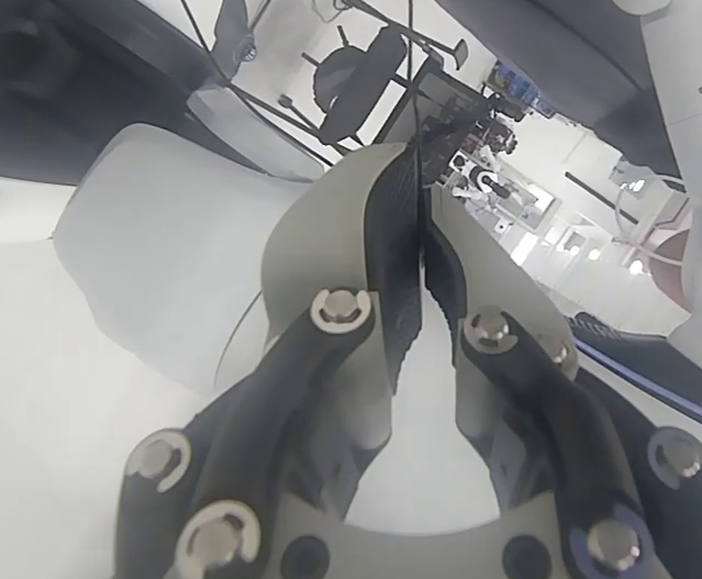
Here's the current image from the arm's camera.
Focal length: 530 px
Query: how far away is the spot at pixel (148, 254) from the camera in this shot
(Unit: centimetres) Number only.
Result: 43.9
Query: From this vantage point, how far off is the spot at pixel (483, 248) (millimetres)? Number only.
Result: 102
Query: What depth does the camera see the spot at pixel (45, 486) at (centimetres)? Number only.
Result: 260.0
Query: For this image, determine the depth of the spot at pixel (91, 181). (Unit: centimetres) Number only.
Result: 46.6
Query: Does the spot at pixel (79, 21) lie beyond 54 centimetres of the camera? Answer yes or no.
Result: yes
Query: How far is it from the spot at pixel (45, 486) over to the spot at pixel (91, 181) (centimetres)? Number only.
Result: 257.9
